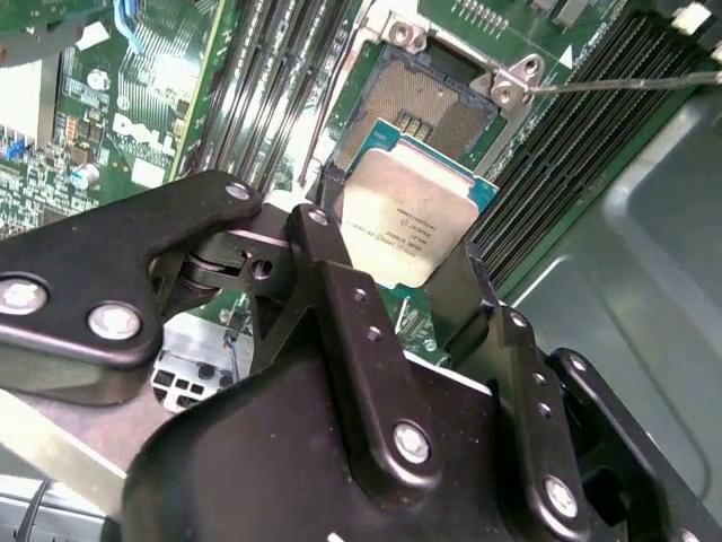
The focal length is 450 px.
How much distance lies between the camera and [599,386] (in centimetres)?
11.1

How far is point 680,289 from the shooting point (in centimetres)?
15.2

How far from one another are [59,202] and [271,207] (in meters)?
0.150

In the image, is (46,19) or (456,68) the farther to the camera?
(456,68)

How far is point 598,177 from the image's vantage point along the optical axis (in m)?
0.195

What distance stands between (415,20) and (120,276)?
0.141 m

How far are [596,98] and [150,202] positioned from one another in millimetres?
167

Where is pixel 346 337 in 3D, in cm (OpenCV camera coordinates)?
(-0.2, 1.2, 7.5)

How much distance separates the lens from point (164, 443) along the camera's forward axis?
0.055 m

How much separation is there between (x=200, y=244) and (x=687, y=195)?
0.173 metres

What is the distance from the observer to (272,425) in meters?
0.061

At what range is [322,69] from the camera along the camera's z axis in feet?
0.561

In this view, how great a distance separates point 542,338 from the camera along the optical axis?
205 millimetres

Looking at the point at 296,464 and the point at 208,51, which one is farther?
the point at 208,51

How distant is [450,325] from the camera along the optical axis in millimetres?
138

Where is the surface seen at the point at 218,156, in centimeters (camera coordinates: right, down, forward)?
(-6.0, -4.8, 19.0)

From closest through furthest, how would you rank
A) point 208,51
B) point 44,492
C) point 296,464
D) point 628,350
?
1. point 296,464
2. point 208,51
3. point 628,350
4. point 44,492
